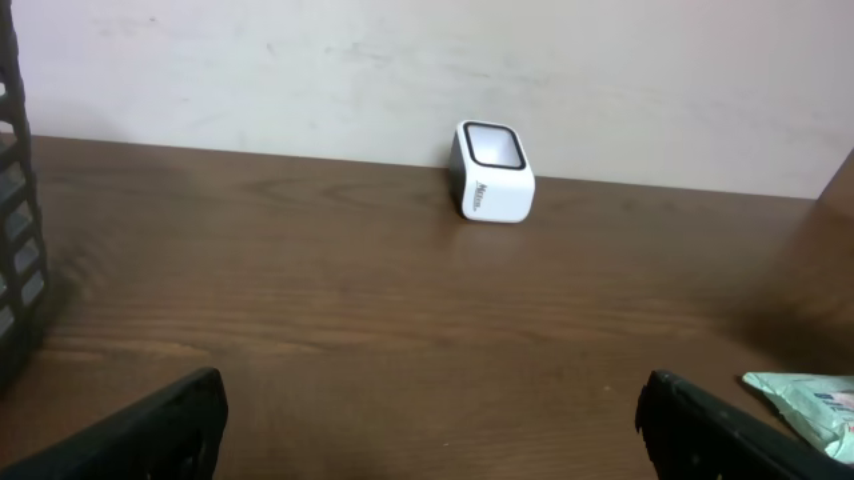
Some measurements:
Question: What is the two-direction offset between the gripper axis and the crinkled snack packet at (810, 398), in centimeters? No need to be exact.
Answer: Right 29cm, then down 18cm

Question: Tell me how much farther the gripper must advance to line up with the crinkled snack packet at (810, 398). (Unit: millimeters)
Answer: ~173mm

